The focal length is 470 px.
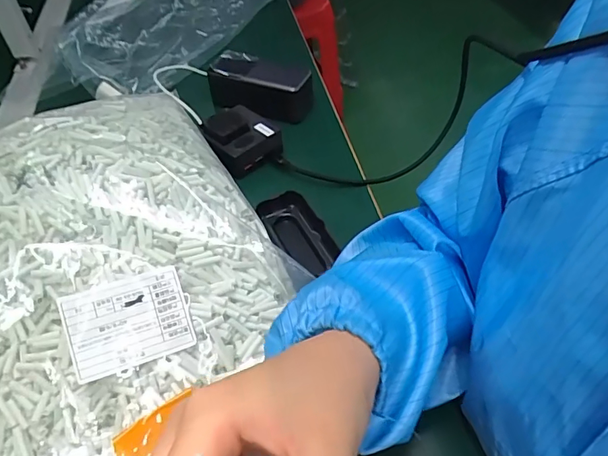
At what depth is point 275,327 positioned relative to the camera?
26.2 cm

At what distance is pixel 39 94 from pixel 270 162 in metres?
0.391

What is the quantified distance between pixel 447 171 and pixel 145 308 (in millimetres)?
238

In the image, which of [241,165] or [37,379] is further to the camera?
[241,165]

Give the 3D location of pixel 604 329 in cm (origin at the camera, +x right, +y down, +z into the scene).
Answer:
(12.4, 4.2, 19.3)

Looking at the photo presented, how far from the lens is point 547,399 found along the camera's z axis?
0.217 metres

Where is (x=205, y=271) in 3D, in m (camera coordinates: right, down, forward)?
(-0.077, 0.034, 0.363)

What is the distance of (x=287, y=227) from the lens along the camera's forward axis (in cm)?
47.1

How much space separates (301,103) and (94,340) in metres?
0.382

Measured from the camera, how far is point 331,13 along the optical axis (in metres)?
1.524

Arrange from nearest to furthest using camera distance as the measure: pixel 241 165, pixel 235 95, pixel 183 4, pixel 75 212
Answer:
pixel 75 212 < pixel 241 165 < pixel 235 95 < pixel 183 4

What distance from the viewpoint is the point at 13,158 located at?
14.87 inches

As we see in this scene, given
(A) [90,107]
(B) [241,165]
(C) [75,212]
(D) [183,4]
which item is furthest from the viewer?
(D) [183,4]

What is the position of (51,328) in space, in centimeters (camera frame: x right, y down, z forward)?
(-18.3, 7.3, 33.9)

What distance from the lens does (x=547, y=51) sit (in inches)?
9.39

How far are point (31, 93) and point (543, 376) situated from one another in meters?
0.747

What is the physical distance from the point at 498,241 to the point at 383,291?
70 mm

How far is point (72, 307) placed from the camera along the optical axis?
31.3cm

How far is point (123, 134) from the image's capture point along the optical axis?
1.359ft

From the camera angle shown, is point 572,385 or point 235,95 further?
point 235,95

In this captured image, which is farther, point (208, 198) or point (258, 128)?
point (258, 128)

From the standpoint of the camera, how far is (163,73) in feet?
2.076

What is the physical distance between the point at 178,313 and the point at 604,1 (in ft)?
0.986
